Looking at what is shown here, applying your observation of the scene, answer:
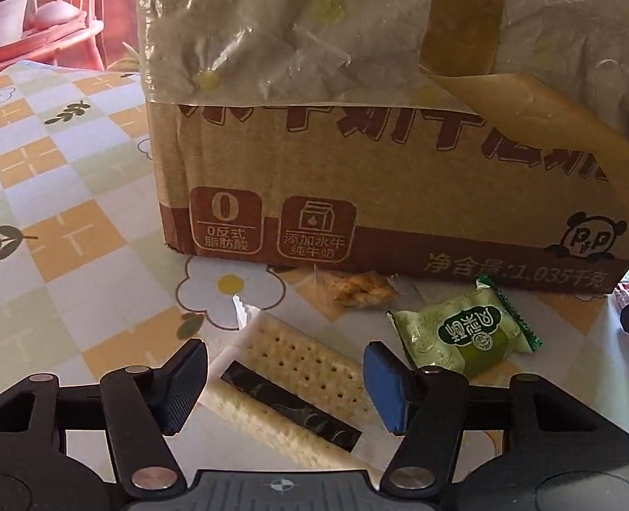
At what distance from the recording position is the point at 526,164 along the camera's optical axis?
0.618 feet

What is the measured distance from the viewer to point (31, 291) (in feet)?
0.672

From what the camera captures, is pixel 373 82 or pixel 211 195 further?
pixel 211 195

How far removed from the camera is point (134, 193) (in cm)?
26.6

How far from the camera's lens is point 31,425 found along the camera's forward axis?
0.213ft

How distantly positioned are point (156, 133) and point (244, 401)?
0.399ft

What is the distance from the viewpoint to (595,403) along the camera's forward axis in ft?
0.644

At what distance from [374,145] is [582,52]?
105 mm

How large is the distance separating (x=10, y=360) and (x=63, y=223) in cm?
10.1

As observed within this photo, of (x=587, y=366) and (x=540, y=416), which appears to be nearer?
(x=540, y=416)

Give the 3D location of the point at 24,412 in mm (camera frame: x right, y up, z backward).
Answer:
(-62, -35, -75)

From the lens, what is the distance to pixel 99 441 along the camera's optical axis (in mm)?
152

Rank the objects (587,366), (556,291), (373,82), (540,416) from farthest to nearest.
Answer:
(556,291) → (587,366) → (373,82) → (540,416)

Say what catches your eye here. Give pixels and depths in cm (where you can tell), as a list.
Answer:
- green snack packet [464, 328]: 20.8 cm
- big cardboard box [397, 202]: 20.7 cm
- clear-wrapped cracker packet [291, 395]

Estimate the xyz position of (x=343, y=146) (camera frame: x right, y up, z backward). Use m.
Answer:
(0.013, 0.047, -0.184)

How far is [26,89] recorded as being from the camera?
36.6cm

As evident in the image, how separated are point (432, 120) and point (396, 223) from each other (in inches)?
2.35

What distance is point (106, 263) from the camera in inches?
8.85
